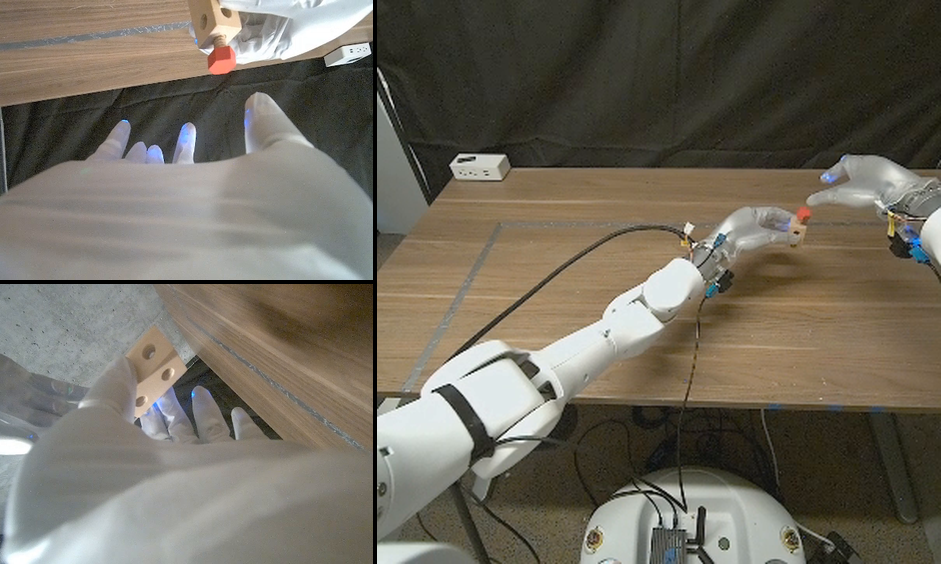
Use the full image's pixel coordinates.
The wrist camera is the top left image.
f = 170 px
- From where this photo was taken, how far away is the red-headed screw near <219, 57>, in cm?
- 15 cm.
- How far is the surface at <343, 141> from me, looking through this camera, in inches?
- 32 in.
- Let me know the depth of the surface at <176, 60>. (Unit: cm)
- 51 cm.
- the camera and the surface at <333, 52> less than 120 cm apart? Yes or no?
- Yes.
